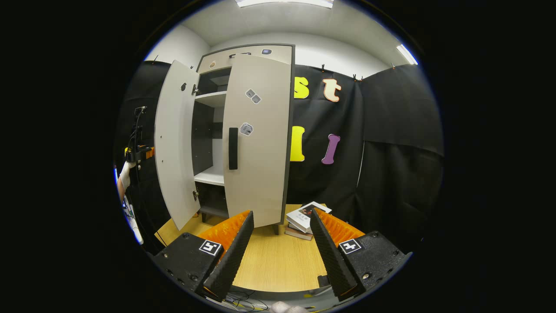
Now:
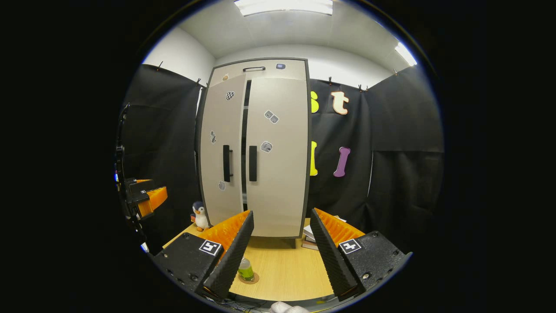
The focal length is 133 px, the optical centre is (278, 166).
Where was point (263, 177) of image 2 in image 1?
[242, 160]
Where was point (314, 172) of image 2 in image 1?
[301, 157]
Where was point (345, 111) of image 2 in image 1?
[337, 99]
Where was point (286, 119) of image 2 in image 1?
[268, 100]
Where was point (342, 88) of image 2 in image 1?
[335, 76]
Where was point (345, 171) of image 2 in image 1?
[334, 159]
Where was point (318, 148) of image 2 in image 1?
[306, 134]
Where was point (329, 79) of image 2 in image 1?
[322, 66]
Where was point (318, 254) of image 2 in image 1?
[300, 243]
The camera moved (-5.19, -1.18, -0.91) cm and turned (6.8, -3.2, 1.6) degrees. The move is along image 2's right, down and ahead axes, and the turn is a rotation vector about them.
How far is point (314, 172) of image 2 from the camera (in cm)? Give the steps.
In image 1: (301, 157)
Lens distortion: small
Without the rotation = (301, 157) rotated by (-6.8, 3.2, -1.6) degrees = (309, 172)
Shift in x = 309 - 314 = -5 px, too small to triangulate
Estimated depth ≈ 105.4 cm
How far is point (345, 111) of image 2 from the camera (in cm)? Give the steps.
In image 1: (337, 99)
Lens distortion: too large to triangulate
Estimated depth ≈ 94.2 cm
